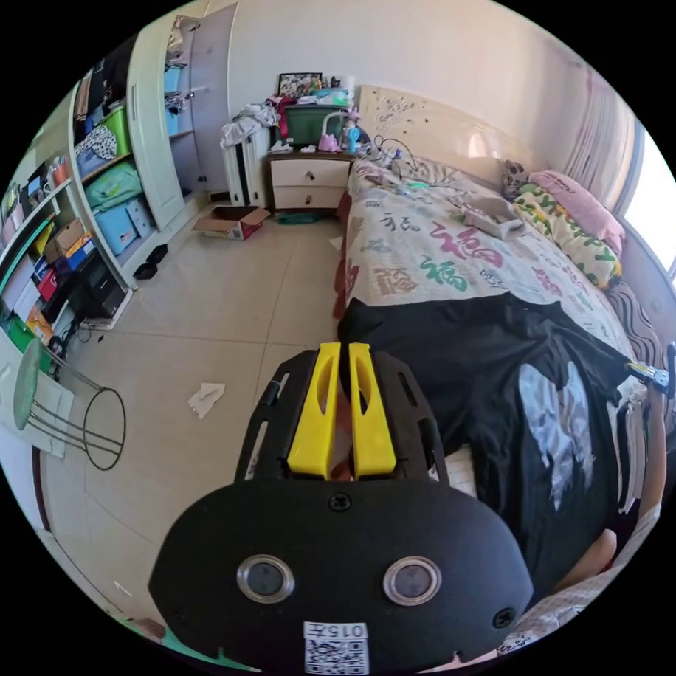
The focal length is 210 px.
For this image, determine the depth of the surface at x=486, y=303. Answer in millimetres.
That's 315 millimetres.
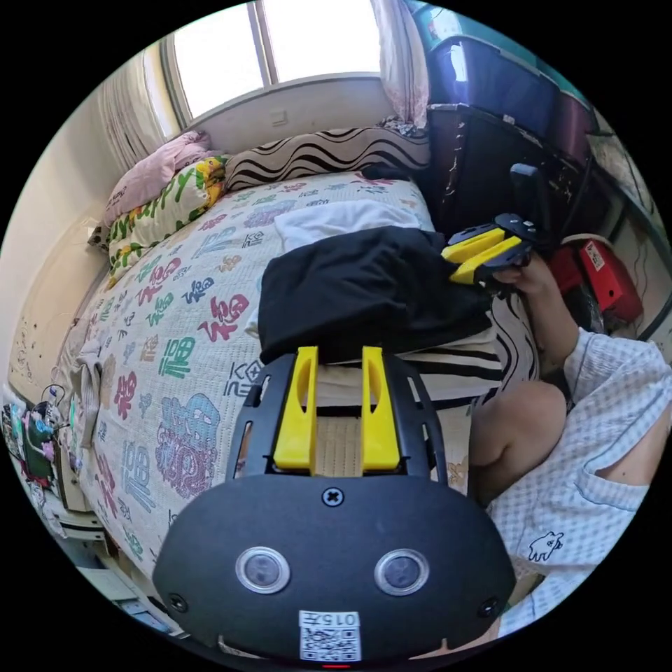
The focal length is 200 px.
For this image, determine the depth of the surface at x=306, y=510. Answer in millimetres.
That's 42 millimetres.
